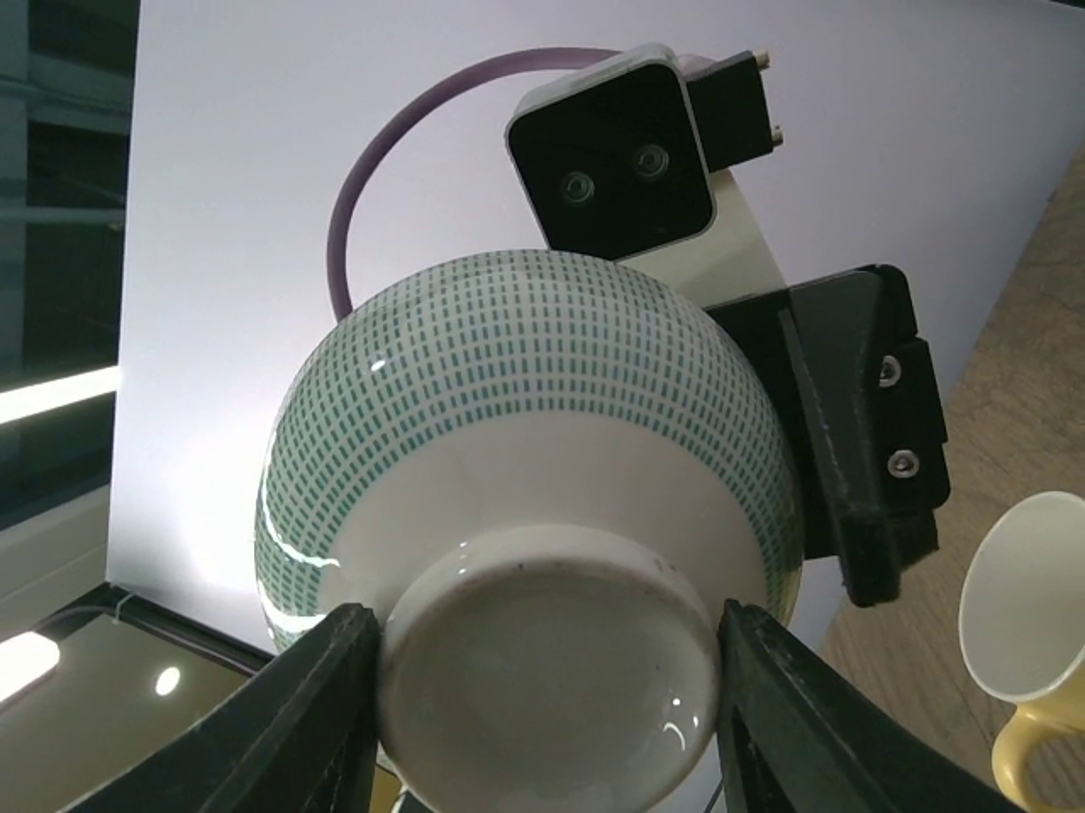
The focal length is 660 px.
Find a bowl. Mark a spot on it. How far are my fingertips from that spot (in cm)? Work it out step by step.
Where the fingertips would meet: pixel (550, 645), depth ~ 9.5 cm
Bowl: pixel (529, 461), depth ~ 9.5 cm
Forward = object depth - fingertip depth = 9.5 - 9.5 = 0.0 cm
Right of the fingertips ~ -0.3 cm
Down from the fingertips ~ -2.6 cm
Straight-line distance = sqrt(forward**2 + right**2 + down**2) = sqrt(0.0**2 + (-0.3)**2 + (-2.6)**2) = 2.6 cm
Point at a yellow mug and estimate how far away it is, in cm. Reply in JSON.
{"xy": [1023, 600], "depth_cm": 27.0}
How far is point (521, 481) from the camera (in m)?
0.09
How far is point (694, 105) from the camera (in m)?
0.15
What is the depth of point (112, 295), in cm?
275.1
